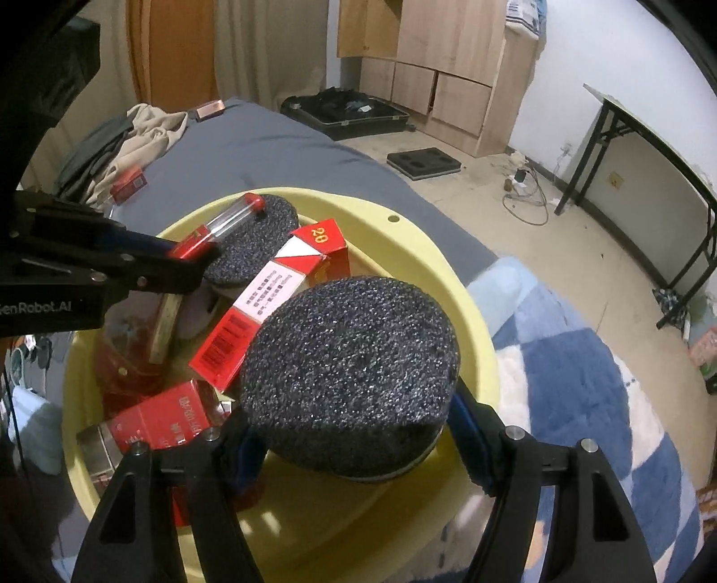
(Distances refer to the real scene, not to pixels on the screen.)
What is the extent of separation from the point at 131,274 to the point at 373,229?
0.134 metres

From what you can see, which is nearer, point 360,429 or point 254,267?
point 360,429

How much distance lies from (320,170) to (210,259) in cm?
17.8

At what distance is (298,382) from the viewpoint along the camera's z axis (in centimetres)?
7.7

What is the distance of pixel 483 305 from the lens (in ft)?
0.502

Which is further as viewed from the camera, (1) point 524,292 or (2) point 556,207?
(2) point 556,207

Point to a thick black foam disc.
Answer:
[350, 367]

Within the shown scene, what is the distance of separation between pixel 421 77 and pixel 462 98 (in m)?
0.308

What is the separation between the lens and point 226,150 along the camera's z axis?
30.3 centimetres

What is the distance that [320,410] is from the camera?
0.072 metres

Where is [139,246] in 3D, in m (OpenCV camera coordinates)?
(-0.121, -0.033, 0.113)

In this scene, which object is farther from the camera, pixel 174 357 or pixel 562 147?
pixel 562 147

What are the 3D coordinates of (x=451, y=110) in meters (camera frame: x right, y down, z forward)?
(0.528, -1.128, 1.210)

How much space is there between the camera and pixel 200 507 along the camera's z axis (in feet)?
0.141

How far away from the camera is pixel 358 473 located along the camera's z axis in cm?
6.9

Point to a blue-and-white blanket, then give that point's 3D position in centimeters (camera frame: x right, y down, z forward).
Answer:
(582,381), at (14.7, 5.0, 13.1)

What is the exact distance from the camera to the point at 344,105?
1.284 metres

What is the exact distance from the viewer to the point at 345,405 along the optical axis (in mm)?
72

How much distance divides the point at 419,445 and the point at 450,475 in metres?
0.037

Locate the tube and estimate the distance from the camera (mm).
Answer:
[223,224], 145 mm
